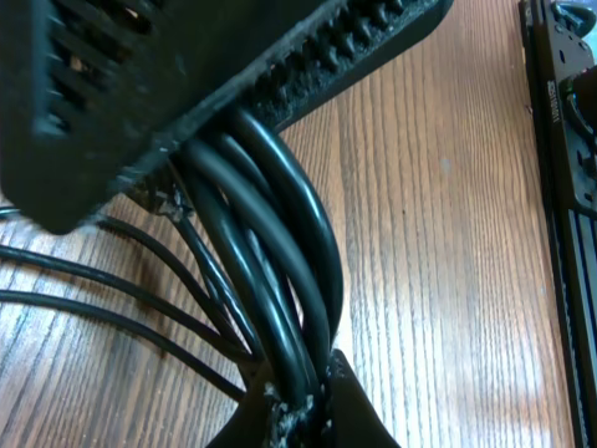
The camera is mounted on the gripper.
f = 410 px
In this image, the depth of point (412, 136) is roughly 28.4 cm.
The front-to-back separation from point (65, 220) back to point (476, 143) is 24.7 cm.
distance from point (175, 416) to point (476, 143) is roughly 28.2 cm
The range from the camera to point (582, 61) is 38.5 cm.
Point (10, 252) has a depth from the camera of 15.9 cm.
